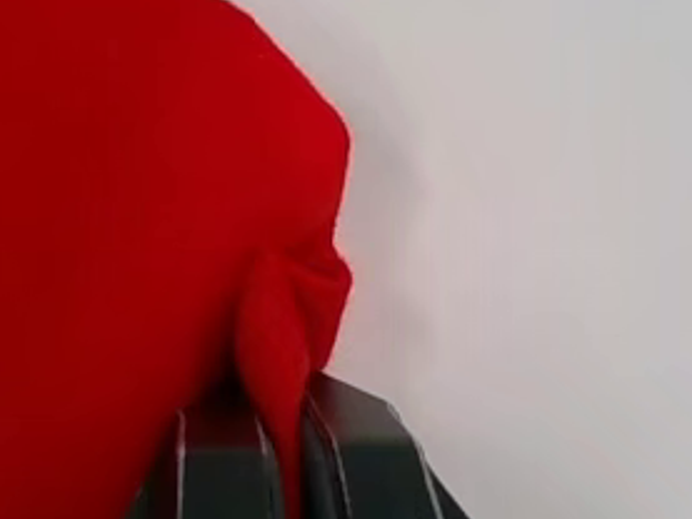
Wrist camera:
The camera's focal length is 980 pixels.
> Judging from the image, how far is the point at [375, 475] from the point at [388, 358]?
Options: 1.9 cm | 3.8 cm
3.8 cm
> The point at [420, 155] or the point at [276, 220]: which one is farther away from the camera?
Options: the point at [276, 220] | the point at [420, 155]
the point at [420, 155]
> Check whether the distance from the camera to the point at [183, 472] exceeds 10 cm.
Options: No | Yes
No
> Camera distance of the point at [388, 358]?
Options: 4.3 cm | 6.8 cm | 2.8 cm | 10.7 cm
10.7 cm
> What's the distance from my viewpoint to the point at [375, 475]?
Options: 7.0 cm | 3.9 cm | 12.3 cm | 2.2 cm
7.0 cm
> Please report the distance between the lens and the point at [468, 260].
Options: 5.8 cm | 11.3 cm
11.3 cm
